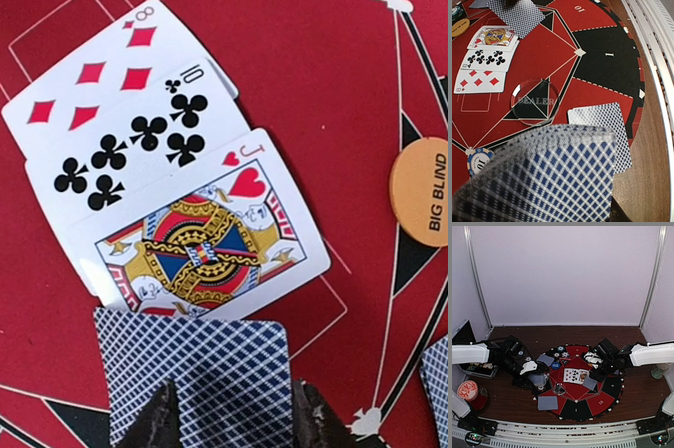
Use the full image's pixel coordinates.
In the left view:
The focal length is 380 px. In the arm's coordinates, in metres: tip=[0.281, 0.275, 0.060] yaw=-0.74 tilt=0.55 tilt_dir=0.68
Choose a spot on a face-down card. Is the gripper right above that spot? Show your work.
Face-down card: at (193, 381)
Going straight down, the gripper lands at: (237, 401)
Error right in the image ≈ -0.012 m
Error up in the image ≈ 0.004 m
Image right, in the arm's axes = (cos(yaw), sin(yaw)) = (cos(-0.74), sin(-0.74)) = (0.738, -0.674)
Image up, in the arm's axes = (-sin(yaw), cos(yaw)) = (0.674, 0.738)
Move = error right * image right + error up * image up = -0.012 * (0.738, -0.674) + 0.004 * (0.674, 0.738) = (-0.006, 0.011) m
New position = tip + move = (0.281, 0.275) + (-0.006, 0.011) = (0.275, 0.286) m
Length of the move = sqrt((-0.006)^2 + 0.011^2) = 0.013 m
Lined up (within 0.02 m)? 0.013 < 0.02, so yes
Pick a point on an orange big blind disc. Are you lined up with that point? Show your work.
Orange big blind disc: at (433, 192)
Going straight down, the gripper lands at: (237, 401)
Error right in the image ≈ 0.091 m
Error up in the image ≈ 0.064 m
Image right, in the arm's axes = (cos(yaw), sin(yaw)) = (cos(-0.74), sin(-0.74)) = (0.738, -0.674)
Image up, in the arm's axes = (-sin(yaw), cos(yaw)) = (0.674, 0.738)
Move = error right * image right + error up * image up = 0.091 * (0.738, -0.674) + 0.064 * (0.674, 0.738) = (0.110, -0.014) m
New position = tip + move = (0.281, 0.275) + (0.110, -0.014) = (0.391, 0.261) m
Length of the move = sqrt(0.110^2 + (-0.014)^2) = 0.111 m
Lined up (within 0.02 m)? 0.111 >= 0.02, so no
